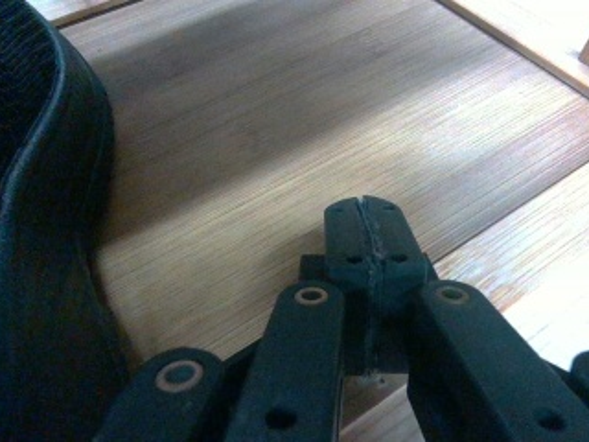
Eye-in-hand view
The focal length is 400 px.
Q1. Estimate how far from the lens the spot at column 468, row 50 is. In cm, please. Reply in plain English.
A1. The camera sees the spot at column 468, row 50 at a depth of 15.7 centimetres.

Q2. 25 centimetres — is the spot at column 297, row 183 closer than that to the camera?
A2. yes

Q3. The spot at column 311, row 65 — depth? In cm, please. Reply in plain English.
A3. The distance between the lens and the spot at column 311, row 65 is 16.4 centimetres.

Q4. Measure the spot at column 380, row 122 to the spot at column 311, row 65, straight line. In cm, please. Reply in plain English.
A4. From the spot at column 380, row 122 to the spot at column 311, row 65 it is 4.2 centimetres.

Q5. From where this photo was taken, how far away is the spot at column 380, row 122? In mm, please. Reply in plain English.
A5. The spot at column 380, row 122 has a depth from the camera of 143 millimetres.

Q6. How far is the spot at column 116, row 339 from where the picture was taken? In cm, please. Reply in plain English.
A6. The camera is separated from the spot at column 116, row 339 by 10.0 centimetres.

